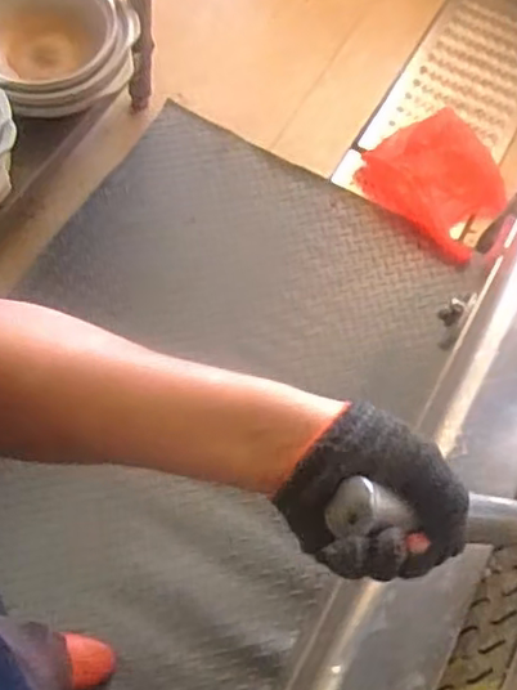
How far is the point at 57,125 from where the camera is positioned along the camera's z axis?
4.783ft

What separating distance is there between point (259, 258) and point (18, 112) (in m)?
0.56

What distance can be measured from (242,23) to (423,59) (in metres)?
0.44

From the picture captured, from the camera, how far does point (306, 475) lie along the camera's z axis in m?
0.44

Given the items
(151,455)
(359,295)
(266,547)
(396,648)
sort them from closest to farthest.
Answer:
(151,455) → (396,648) → (266,547) → (359,295)

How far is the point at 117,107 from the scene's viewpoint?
1757 mm

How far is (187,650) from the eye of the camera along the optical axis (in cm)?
131.5

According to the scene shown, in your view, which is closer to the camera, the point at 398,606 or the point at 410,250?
the point at 398,606

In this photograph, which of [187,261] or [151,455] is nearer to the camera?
[151,455]

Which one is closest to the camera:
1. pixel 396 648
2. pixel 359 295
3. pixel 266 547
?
pixel 396 648

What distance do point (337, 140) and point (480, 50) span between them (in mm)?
485

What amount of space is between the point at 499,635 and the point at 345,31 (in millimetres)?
1656

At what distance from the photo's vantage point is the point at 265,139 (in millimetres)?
1779

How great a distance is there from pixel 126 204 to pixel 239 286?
1.039ft

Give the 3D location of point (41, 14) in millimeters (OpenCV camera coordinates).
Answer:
(-409, -622, 1496)

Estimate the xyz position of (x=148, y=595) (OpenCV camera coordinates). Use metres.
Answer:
(-0.187, 0.424, 1.349)

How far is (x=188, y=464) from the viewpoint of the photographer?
0.45 meters

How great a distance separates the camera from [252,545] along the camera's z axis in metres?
1.42

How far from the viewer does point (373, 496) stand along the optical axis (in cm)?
42.6

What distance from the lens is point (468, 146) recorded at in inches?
70.21

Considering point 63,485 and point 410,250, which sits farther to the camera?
point 410,250

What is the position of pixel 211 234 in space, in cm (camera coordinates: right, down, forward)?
(-10.1, -23.5, 171.1)

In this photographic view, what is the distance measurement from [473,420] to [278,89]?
1370 millimetres
